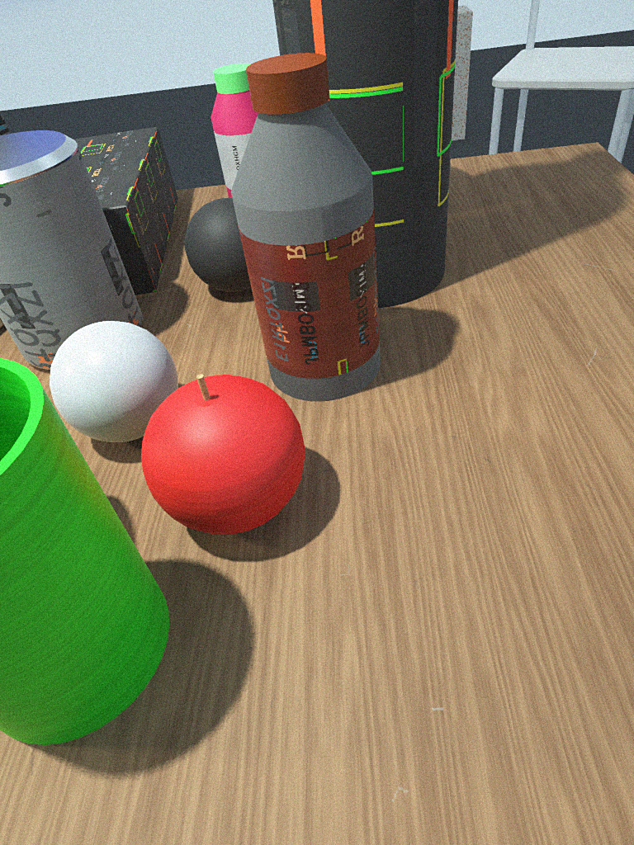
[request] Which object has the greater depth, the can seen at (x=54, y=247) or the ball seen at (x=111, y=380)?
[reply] The can.
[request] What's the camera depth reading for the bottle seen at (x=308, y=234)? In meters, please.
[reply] 0.221m.
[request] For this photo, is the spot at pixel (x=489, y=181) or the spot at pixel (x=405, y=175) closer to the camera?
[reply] The spot at pixel (x=405, y=175).
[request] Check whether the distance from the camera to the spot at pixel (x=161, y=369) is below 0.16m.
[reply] No.
